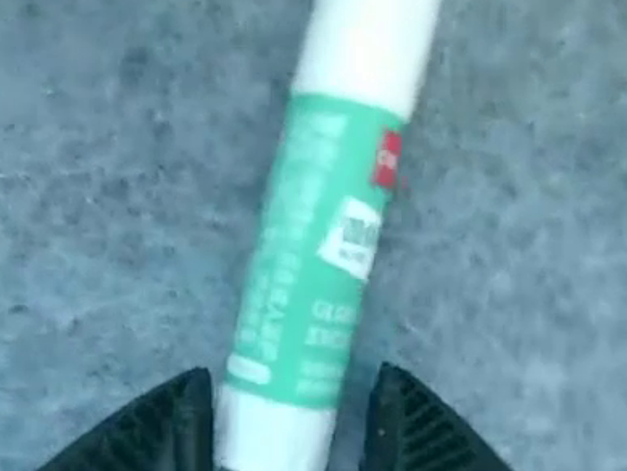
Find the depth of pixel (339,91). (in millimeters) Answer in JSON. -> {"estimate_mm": 116}
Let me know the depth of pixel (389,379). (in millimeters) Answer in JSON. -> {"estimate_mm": 120}
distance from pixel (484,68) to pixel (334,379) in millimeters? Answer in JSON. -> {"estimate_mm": 59}
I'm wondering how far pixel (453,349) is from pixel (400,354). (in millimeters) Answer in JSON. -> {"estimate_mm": 9}
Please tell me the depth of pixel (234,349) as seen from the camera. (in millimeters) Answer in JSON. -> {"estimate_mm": 121}
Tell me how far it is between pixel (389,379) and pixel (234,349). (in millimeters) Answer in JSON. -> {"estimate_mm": 26}
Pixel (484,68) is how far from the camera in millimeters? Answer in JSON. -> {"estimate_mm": 128}
